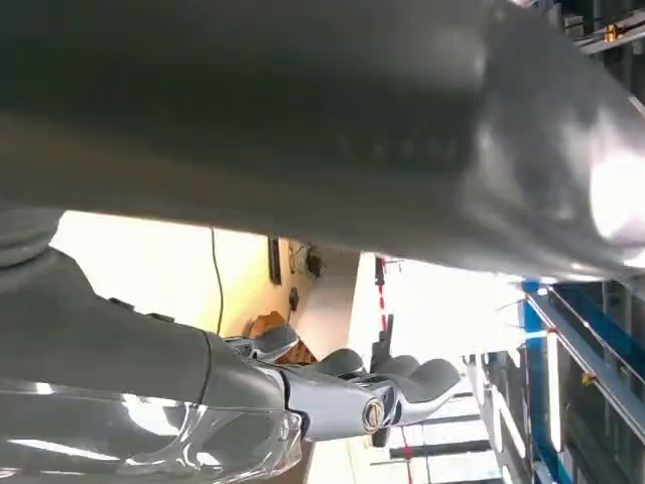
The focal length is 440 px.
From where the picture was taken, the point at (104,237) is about 52.7 cm away.
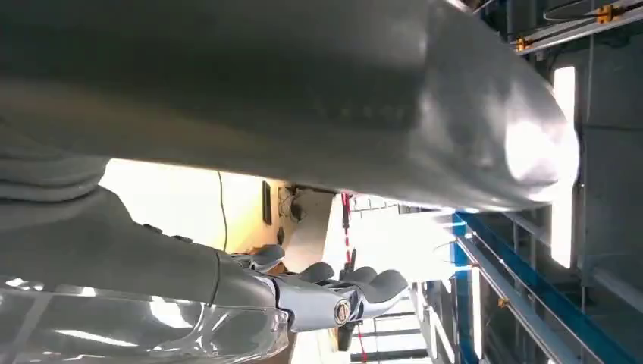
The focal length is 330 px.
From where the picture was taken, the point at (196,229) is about 69.6 cm away.
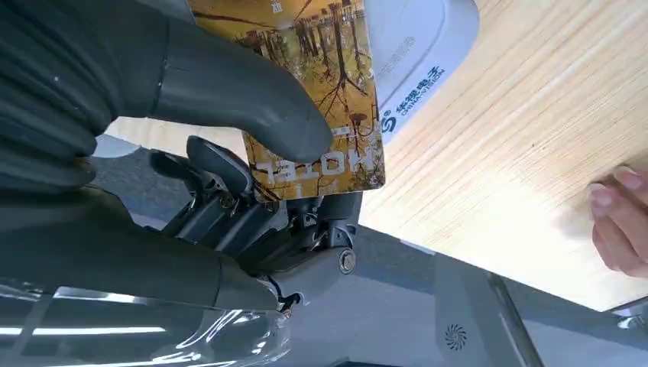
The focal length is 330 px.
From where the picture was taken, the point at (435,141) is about 16.9 cm away.
